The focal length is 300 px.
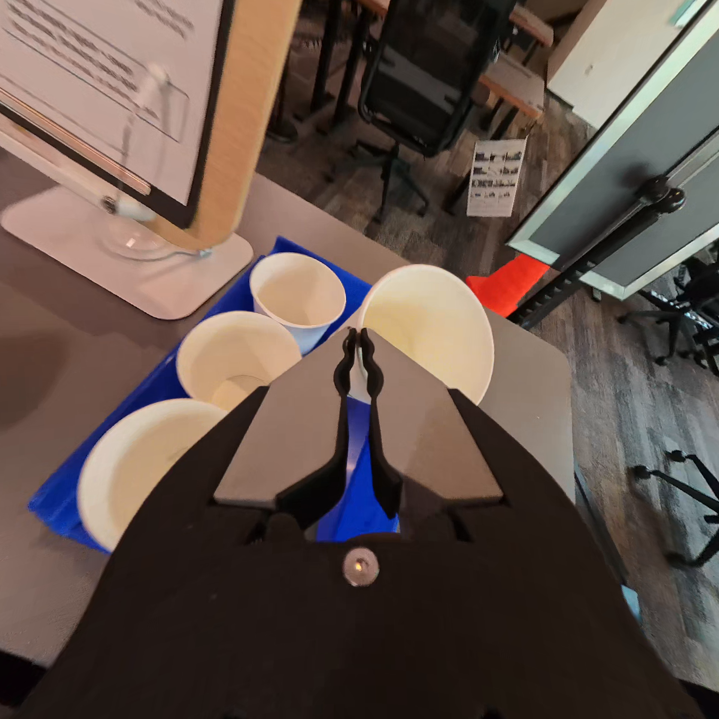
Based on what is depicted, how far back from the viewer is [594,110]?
4770 mm

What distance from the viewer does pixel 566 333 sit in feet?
6.370

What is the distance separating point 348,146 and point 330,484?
2546 mm

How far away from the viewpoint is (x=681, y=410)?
6.492 feet

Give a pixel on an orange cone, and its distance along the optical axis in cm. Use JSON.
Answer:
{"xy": [506, 284], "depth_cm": 164.0}

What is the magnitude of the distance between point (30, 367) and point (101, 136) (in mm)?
217

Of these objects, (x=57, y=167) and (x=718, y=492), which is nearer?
(x=57, y=167)

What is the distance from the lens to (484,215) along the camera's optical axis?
2053 mm

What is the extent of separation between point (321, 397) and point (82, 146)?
0.898 feet

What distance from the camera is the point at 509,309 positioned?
175.6 cm

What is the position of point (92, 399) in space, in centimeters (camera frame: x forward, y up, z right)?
(28.4, -3.8, -25.1)

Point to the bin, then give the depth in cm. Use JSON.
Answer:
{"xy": [350, 513], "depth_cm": 31.0}

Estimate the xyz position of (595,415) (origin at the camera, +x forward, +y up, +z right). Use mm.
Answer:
(1669, -310, 1307)

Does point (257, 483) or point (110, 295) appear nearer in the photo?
point (257, 483)

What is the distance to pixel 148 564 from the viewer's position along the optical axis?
53mm

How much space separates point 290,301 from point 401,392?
0.279m

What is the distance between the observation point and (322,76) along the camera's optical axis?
2.010 m

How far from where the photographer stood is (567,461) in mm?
445
